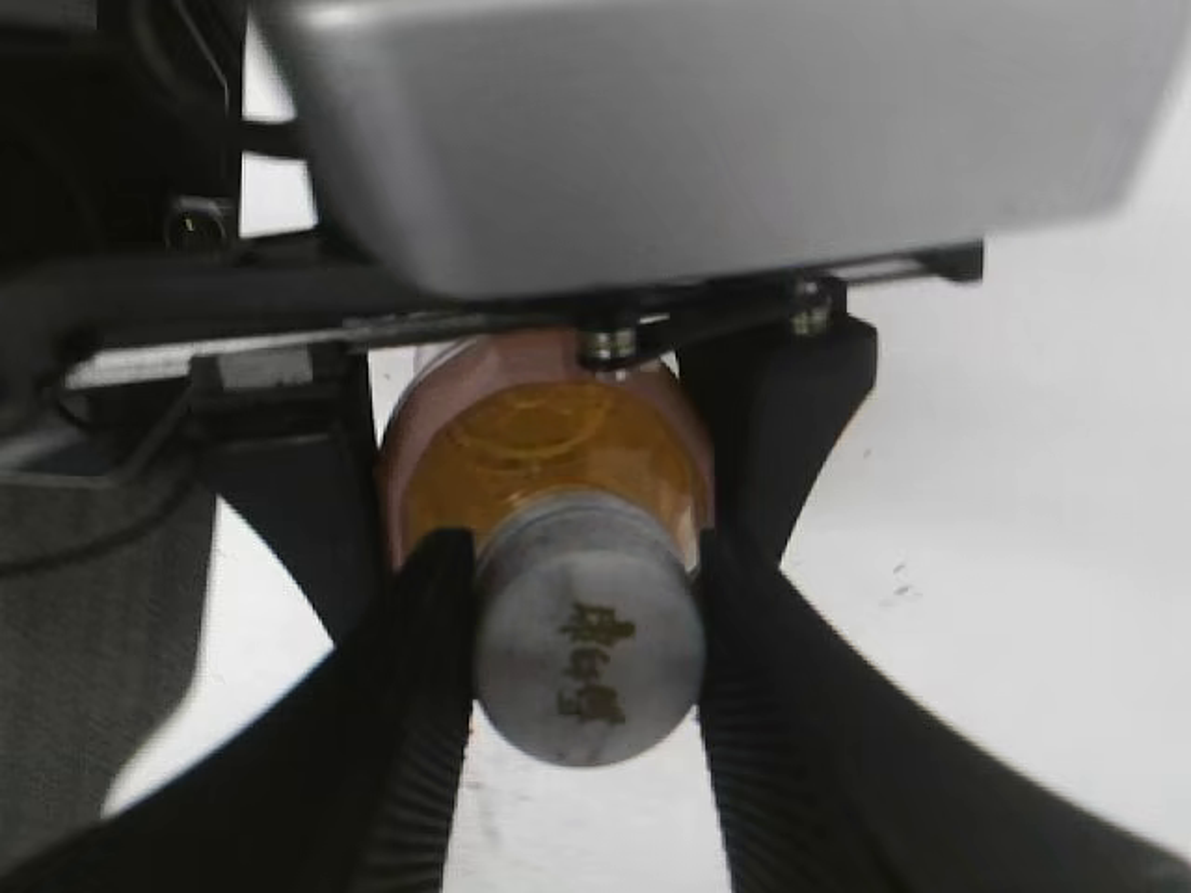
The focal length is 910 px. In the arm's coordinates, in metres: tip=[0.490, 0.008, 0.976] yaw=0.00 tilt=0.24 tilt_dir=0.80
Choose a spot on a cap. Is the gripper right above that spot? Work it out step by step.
Cap: at (590, 642)
Going straight down, the gripper lands at: (591, 604)
Offset right in the picture ≈ -0.003 m
Offset up in the picture ≈ 0.003 m
Picture right, in the arm's axes = (cos(yaw), sin(yaw)) = (cos(0.00), sin(0.00)) = (1.000, 0.000)
Picture up, in the arm's axes = (-sin(yaw), cos(yaw)) = (0.000, 1.000)
Move = offset right × picture right + offset up × picture up = -0.003 × (1.000, 0.000) + 0.003 × (0.000, 1.000) = (-0.003, 0.003) m
New position = tip + move = (0.490, 0.008) + (-0.003, 0.003) = (0.487, 0.011) m
Distance to move = √((-0.003)² + 0.003²) = 0.004 m
Lined up (within 0.02 m)? 0.004 < 0.02, so yes
